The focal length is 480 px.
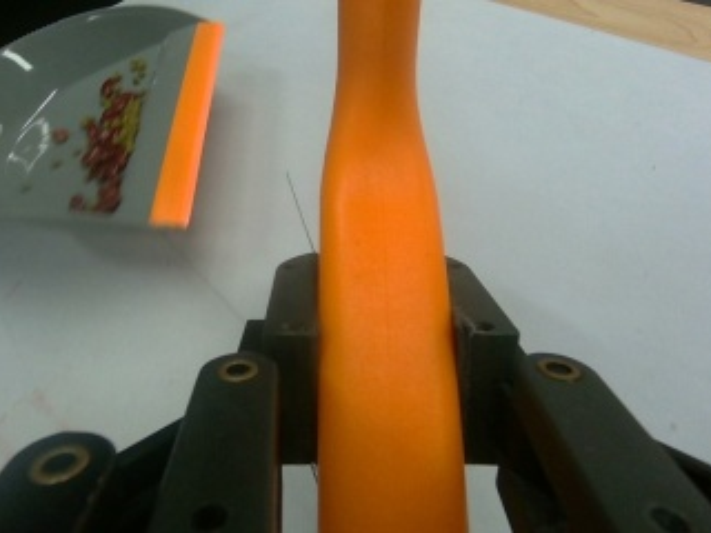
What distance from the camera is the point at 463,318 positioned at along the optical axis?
8.2 centimetres

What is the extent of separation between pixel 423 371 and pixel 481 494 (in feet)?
0.38

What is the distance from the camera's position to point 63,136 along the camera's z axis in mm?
275

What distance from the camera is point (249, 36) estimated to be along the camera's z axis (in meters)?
0.39

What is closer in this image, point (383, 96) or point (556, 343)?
point (383, 96)

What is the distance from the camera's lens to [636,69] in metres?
0.30

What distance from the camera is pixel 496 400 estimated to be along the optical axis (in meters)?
0.08

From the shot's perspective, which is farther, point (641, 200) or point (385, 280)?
point (641, 200)

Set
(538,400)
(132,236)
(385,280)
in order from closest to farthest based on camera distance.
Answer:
(538,400) < (385,280) < (132,236)

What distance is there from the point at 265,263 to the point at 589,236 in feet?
0.51

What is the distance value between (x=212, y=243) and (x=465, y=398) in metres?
0.20

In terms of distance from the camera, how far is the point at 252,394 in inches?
2.57

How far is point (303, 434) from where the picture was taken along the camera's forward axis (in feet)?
0.26

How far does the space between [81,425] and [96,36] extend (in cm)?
24.3

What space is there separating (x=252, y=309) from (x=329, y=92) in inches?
6.76

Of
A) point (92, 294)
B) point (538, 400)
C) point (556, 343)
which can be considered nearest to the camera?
point (538, 400)

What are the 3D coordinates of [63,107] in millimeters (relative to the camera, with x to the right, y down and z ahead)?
(-183, -100, 290)

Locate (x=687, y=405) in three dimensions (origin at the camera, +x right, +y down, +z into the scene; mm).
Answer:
(120, 50, 181)

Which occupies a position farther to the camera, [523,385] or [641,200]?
[641,200]

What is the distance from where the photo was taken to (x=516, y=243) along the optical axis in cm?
23.4

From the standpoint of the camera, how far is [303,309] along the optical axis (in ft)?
0.28

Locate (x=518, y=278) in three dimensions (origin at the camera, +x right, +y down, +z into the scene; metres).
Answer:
(0.073, 0.006, 0.222)

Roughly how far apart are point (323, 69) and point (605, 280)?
234mm
